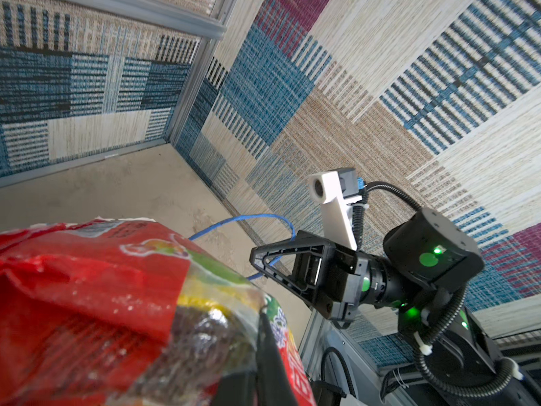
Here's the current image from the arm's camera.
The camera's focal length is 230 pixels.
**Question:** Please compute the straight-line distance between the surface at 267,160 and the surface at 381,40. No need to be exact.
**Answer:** 0.36 m

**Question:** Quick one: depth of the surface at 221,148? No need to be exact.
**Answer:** 0.73 m

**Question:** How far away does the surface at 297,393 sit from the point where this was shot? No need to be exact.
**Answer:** 0.08 m

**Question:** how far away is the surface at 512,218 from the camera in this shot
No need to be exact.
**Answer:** 0.47 m

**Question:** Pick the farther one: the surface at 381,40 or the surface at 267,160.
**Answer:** The surface at 267,160

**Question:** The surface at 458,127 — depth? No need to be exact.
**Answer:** 0.45 m

